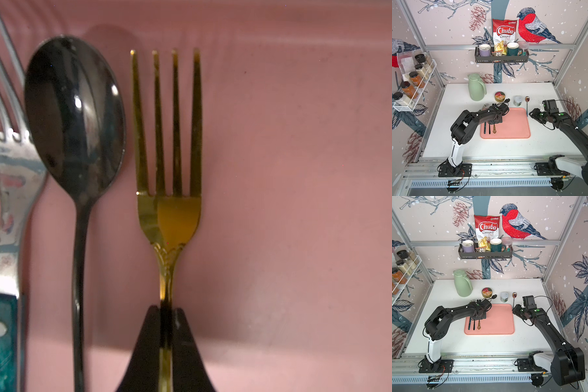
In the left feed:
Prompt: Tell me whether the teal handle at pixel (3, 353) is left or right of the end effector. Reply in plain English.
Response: The lateral correction needed for the teal handle at pixel (3, 353) is to the left.

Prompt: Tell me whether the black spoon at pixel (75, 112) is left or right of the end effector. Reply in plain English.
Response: The lateral correction needed for the black spoon at pixel (75, 112) is to the left.

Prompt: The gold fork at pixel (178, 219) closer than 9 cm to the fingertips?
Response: yes

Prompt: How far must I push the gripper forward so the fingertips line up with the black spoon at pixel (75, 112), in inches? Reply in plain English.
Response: Measured along the approach axis, the fingertips are short of the black spoon at pixel (75, 112) by 0.8 in.

